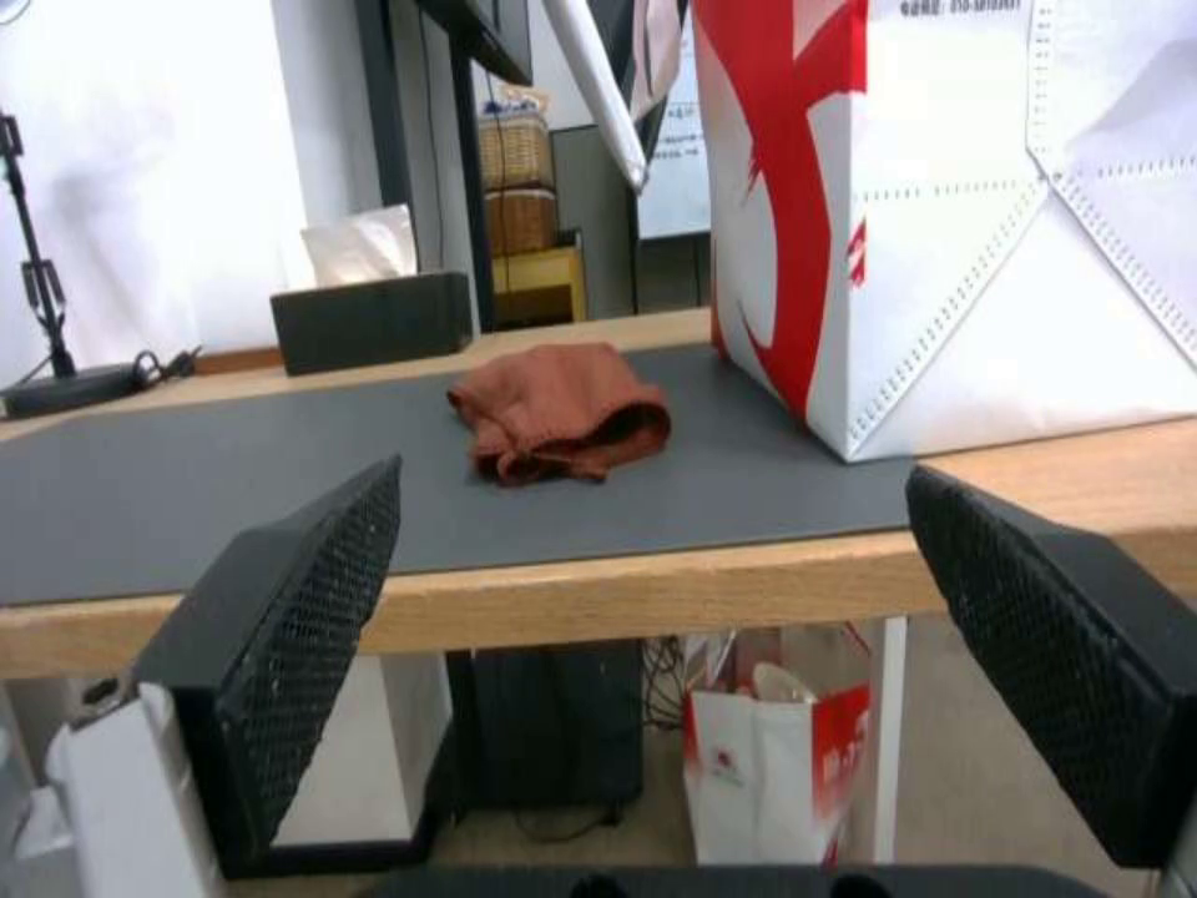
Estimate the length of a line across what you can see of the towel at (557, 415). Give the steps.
True size ≈ 10.6 cm
Edges: (470, 445), (651, 384)
Size in the image = √((651 - 470)² + (445 - 384)²) = 191 px
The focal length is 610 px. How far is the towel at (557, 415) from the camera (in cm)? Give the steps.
Depth = focal length · true size / size in the image = 610 · 10.6 / 191 = 33.9 cm
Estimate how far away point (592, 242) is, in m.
2.77
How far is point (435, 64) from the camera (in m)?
1.40
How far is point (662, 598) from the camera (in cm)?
24.1
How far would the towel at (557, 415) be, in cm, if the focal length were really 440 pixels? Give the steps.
Depth = focal length · true size / size in the image = 440 · 10.6 / 191 = 24.4 cm
